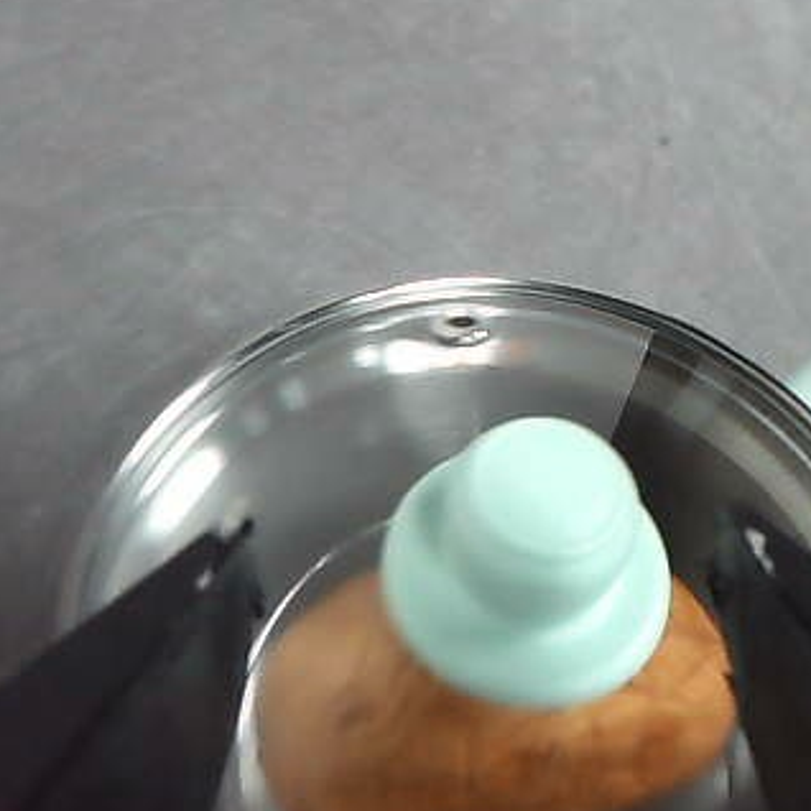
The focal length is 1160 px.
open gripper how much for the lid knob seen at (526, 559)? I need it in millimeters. 45 mm.
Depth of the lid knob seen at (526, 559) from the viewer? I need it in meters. 0.179 m.
